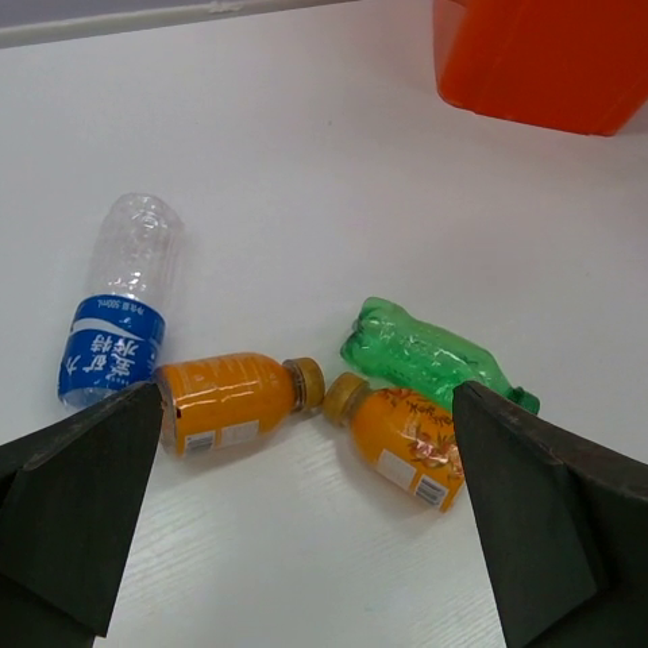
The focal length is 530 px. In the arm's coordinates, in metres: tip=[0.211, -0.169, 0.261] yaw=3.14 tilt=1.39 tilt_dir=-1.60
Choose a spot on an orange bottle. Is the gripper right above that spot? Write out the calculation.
Orange bottle: pixel (223, 398)
Spot straight below the gripper: (265, 527)
Offset right in the picture ≈ -0.034 m
Offset up in the picture ≈ 0.068 m
Picture right, in the arm's axes = (cos(yaw), sin(yaw)) = (cos(3.14), sin(3.14)) = (-1.000, 0.002)
Picture up, in the arm's axes = (-sin(yaw), cos(yaw)) = (-0.002, -1.000)
Move = offset right · picture right + offset up · picture up = -0.034 · (-1.000, 0.002) + 0.068 · (-0.002, -1.000) = (0.034, -0.068) m
New position = tip + move = (0.211, -0.169) + (0.034, -0.068) = (0.245, -0.237) m
Length of the move = √(0.034² + (-0.068)²) = 0.076 m
Lined up (within 0.02 m)? 0.076 ≥ 0.02, so no
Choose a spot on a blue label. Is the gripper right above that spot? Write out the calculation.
Blue label: pixel (119, 304)
Spot straight below the gripper: (265, 527)
Offset right in the picture ≈ -0.110 m
Offset up in the picture ≈ 0.134 m
Picture right, in the arm's axes = (cos(yaw), sin(yaw)) = (cos(3.14), sin(3.14)) = (-1.000, 0.002)
Picture up, in the arm's axes = (-sin(yaw), cos(yaw)) = (-0.002, -1.000)
Move = offset right · picture right + offset up · picture up = -0.110 · (-1.000, 0.002) + 0.134 · (-0.002, -1.000) = (0.110, -0.134) m
New position = tip + move = (0.211, -0.169) + (0.110, -0.134) = (0.321, -0.303) m
Length of the move = √(0.110² + (-0.134)²) = 0.173 m
Lined up (within 0.02 m)? 0.173 ≥ 0.02, so no
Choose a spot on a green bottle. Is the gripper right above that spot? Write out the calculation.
Green bottle: pixel (432, 351)
Spot straight below the gripper: (265, 527)
Offset right in the picture ≈ 0.118 m
Offset up in the picture ≈ 0.121 m
Picture right, in the arm's axes = (cos(yaw), sin(yaw)) = (cos(3.14), sin(3.14)) = (-1.000, 0.002)
Picture up, in the arm's axes = (-sin(yaw), cos(yaw)) = (-0.002, -1.000)
Move = offset right · picture right + offset up · picture up = 0.118 · (-1.000, 0.002) + 0.121 · (-0.002, -1.000) = (-0.118, -0.121) m
New position = tip + move = (0.211, -0.169) + (-0.118, -0.121) = (0.093, -0.290) m
Length of the move = √((-0.118)² + (-0.121)²) = 0.169 m
Lined up (within 0.02 m)? 0.169 ≥ 0.02, so no
